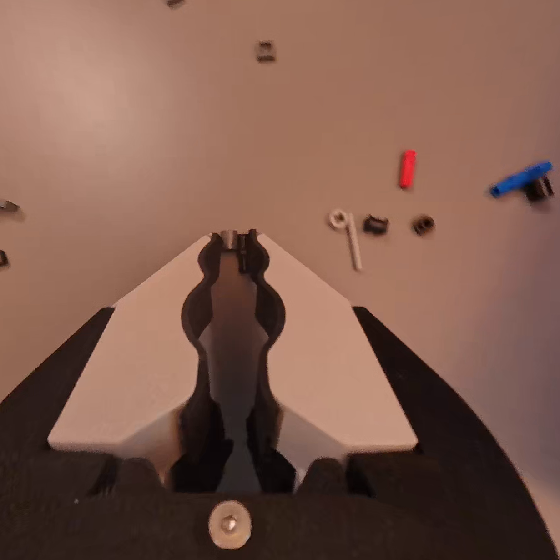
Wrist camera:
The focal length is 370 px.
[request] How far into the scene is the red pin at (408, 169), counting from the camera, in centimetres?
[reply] 15.8 centimetres
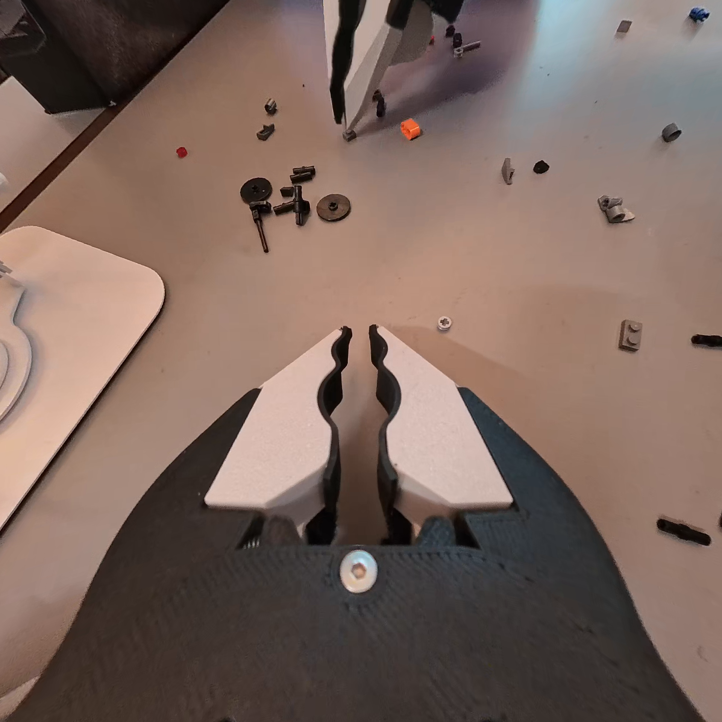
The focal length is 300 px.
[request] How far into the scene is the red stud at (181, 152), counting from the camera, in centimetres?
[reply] 24.9 centimetres
